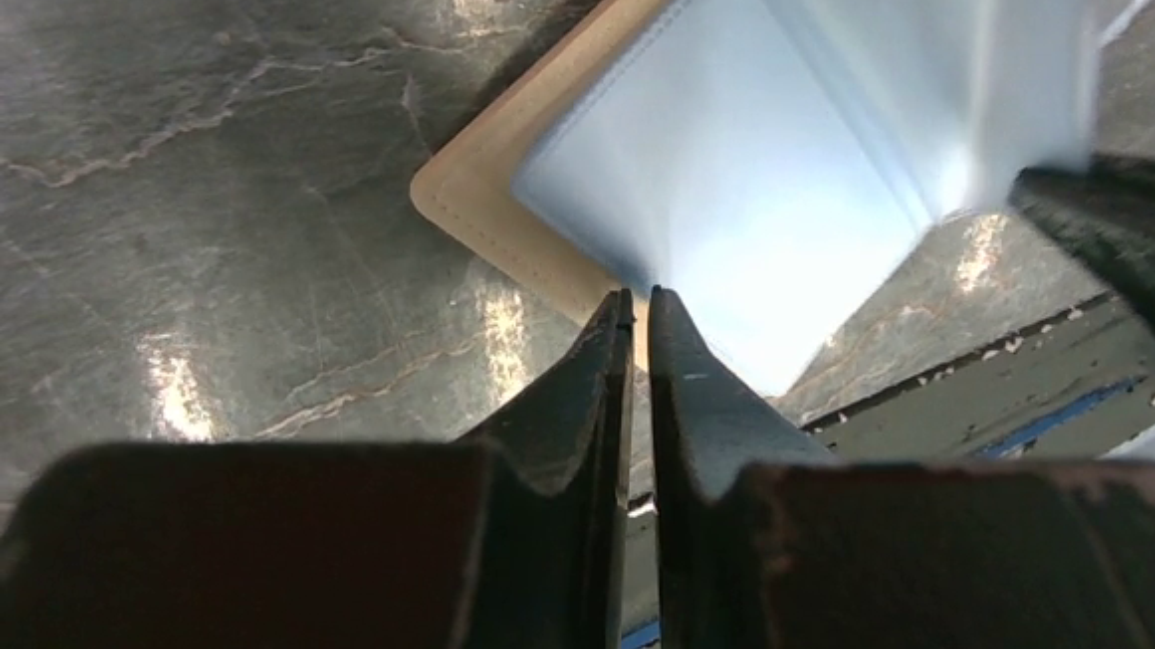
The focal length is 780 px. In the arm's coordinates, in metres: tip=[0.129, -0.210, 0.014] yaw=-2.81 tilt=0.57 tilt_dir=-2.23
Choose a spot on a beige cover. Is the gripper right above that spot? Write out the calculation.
Beige cover: at (462, 196)
Where the gripper would land: (616, 286)
Error right in the image ≈ -0.028 m
Error up in the image ≈ 0.031 m
Image right, in the arm's axes = (cos(yaw), sin(yaw)) = (cos(-2.81), sin(-2.81)) = (-0.946, -0.326)
Image up, in the arm's axes = (-sin(yaw), cos(yaw)) = (0.326, -0.946)
Move = error right × image right + error up × image up = -0.028 × (-0.946, -0.326) + 0.031 × (0.326, -0.946) = (0.037, -0.020) m
New position = tip + move = (0.129, -0.210) + (0.037, -0.020) = (0.166, -0.230) m
Length of the move = √(0.037² + (-0.020)²) = 0.042 m
Lined up (within 0.02 m)? 0.042 ≥ 0.02, so no
